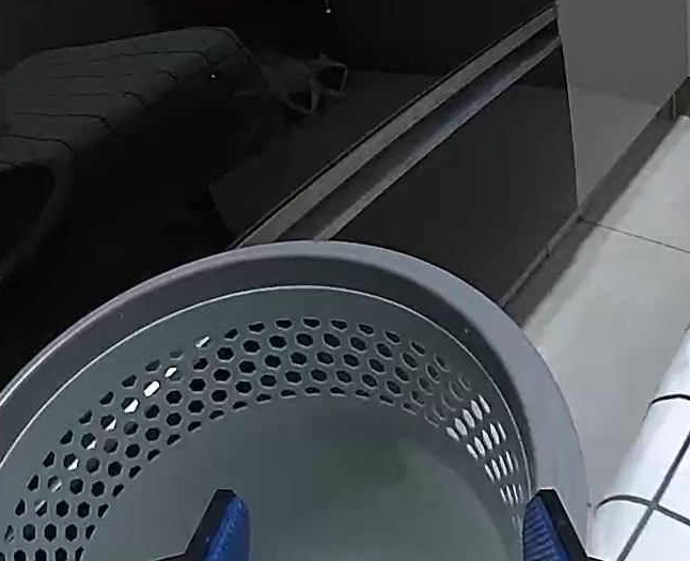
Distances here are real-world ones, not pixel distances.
range the point at (674, 100) to the point at (675, 117): 4.0 cm.
dist the point at (585, 360) to the point at (573, 215): 20.7 cm.
the point at (573, 215) depth from viewpoint: 85.7 cm.
farthest of the point at (585, 360) and the point at (381, 138): The point at (585, 360).
the point at (134, 474) distance to camera: 33.9 cm.
camera depth of the point at (675, 117): 110.1 cm.
lens-to-point at (674, 100) distance: 107.2 cm.
